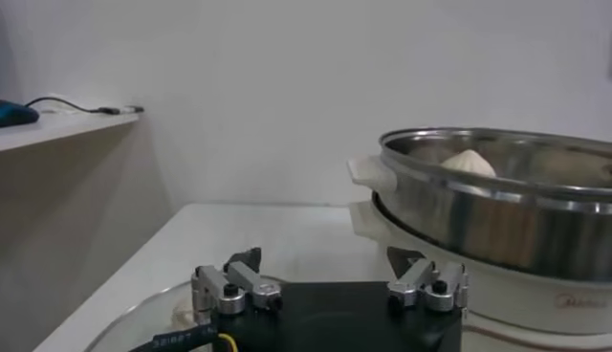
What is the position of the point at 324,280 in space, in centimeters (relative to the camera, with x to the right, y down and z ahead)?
(2.3, 15.2, 47.1)

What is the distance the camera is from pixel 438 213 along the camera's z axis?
10.86 inches

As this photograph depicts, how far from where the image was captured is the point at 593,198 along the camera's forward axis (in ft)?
0.709

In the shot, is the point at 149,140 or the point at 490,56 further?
the point at 149,140

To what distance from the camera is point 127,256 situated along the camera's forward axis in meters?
0.800

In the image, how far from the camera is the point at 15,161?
0.725 m

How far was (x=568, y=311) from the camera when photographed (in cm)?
24.9

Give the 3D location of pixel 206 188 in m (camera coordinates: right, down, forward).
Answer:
(-0.242, 0.023, 0.737)

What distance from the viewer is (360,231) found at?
35.1 cm

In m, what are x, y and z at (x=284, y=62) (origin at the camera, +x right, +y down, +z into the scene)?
(-0.050, -0.238, 0.643)

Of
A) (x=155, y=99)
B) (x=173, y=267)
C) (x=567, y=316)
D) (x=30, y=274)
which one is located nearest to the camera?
(x=567, y=316)

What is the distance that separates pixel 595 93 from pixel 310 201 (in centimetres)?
63.7

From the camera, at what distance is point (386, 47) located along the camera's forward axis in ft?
2.051

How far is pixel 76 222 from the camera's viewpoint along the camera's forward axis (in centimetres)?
77.4

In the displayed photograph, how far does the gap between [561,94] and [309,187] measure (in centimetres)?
56.5

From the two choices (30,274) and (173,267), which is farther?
(30,274)

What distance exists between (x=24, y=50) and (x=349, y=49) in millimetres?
679

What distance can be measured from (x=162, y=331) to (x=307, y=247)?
0.263m

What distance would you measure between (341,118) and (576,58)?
0.478 metres

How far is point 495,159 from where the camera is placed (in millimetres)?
453

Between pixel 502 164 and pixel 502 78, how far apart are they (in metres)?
0.286

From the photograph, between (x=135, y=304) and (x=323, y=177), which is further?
(x=323, y=177)

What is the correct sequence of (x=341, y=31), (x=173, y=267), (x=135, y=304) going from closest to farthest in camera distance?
(x=135, y=304) < (x=173, y=267) < (x=341, y=31)
